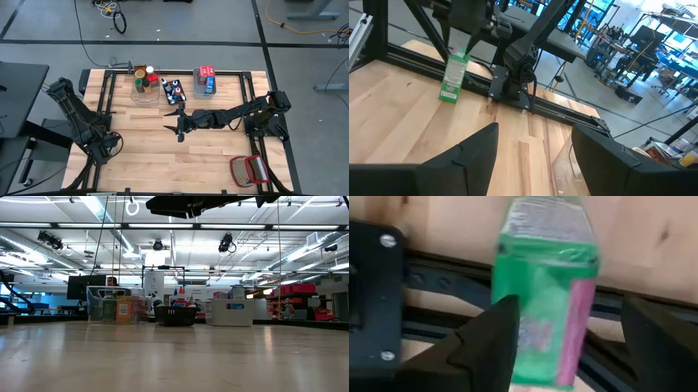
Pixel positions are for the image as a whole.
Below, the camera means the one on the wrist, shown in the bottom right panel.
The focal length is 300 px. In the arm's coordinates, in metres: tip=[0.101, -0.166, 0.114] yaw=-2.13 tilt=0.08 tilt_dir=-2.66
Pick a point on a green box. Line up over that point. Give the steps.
Green box: at (542, 270)
Going straight down, the gripper lands at: (570, 303)
Offset right in the image ≈ -0.010 m
Offset up in the image ≈ 0.014 m
Image right, in the arm's axes = (cos(yaw), sin(yaw)) = (cos(-2.13), sin(-2.13)) = (-0.531, -0.848)
Image up, in the arm's axes = (-sin(yaw), cos(yaw)) = (0.848, -0.531)
Move = offset right · image right + offset up · image up = -0.010 · (-0.531, -0.848) + 0.014 · (0.848, -0.531) = (0.017, 0.001) m
Target = tip + move = (0.101, -0.166) + (0.017, 0.001) = (0.118, -0.165) m
Distance to move = √(0.017² + 0.001²) = 0.017 m
Lined up already (within 0.02 m)? 0.017 < 0.02, so yes
